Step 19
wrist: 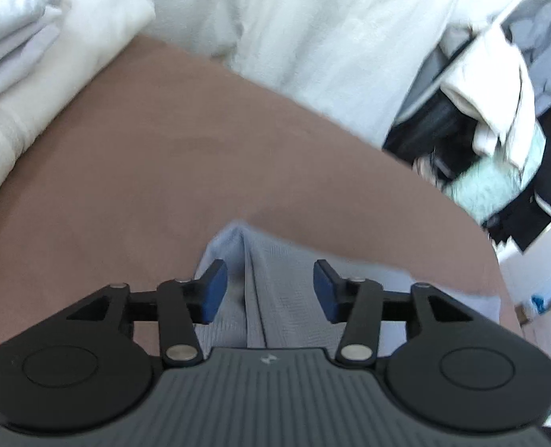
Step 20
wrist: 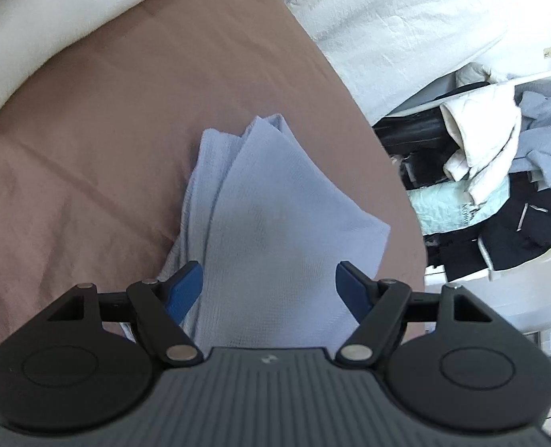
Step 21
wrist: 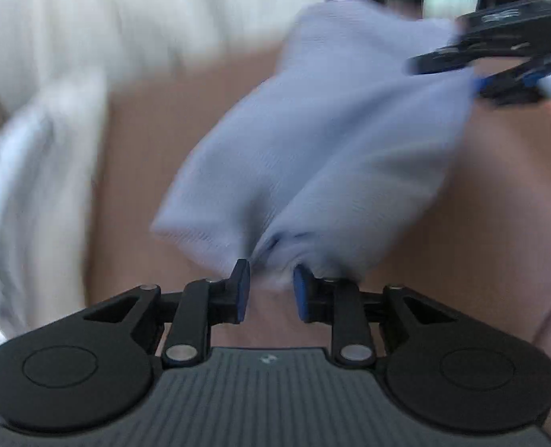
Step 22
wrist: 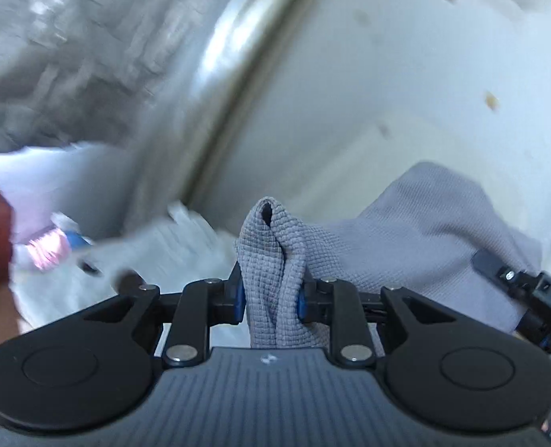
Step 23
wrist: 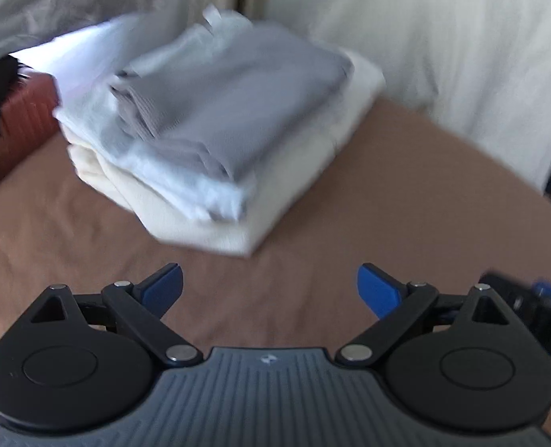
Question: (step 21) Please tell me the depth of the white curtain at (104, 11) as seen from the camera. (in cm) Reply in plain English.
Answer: It's roughly 47.3 cm from the lens.

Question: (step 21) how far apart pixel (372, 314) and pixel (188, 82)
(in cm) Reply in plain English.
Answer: It comes to 46.0 cm.

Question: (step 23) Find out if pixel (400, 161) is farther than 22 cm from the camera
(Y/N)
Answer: Y.

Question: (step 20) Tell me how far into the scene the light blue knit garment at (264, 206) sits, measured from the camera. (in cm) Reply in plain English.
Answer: Somewhere near 23.9 cm.

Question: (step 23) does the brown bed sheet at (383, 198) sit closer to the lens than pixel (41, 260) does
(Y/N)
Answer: N.

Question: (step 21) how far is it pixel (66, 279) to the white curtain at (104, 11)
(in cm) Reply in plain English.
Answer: Somewhere around 63.7 cm.

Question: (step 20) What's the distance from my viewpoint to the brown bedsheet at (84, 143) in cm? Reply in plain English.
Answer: The depth is 13.3 cm.

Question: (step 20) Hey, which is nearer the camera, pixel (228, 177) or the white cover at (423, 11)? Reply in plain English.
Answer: Should be pixel (228, 177).

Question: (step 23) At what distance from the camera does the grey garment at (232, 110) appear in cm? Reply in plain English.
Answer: 24.4 cm or so.

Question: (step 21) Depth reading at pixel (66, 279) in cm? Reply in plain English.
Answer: I'd say 20.7 cm.

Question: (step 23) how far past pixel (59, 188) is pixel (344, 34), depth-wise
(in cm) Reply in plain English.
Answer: Depth difference is 36.7 cm.

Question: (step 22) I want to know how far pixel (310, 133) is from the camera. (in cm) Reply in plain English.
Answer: Its depth is about 112.9 cm.

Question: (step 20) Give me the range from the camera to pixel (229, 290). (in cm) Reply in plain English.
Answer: Roughly 20.1 cm.

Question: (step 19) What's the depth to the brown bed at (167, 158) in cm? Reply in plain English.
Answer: Somewhere near 24.0 cm.

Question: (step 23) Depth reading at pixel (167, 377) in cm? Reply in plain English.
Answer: 5.5 cm or so.

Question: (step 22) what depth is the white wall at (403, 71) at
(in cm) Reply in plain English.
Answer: 98.3 cm.

